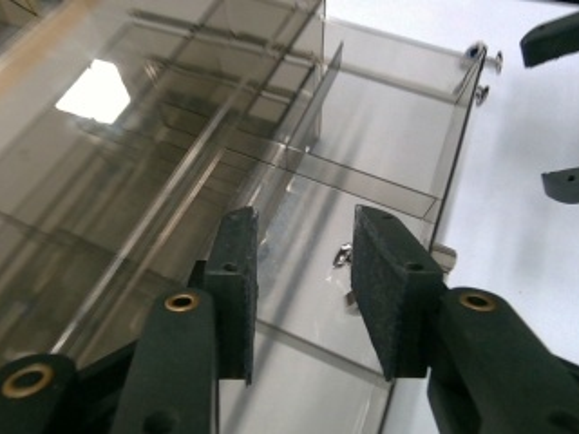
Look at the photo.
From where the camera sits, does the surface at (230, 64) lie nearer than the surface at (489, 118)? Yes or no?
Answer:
yes
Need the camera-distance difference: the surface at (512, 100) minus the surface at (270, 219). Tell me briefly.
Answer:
45 mm behind.
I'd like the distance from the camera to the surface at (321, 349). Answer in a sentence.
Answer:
That's 210 mm.
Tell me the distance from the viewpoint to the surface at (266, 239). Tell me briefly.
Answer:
Depth: 242 mm.
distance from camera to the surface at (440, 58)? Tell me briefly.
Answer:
Approximately 193 mm.
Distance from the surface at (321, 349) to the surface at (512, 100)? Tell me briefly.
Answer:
Estimated: 226 mm.
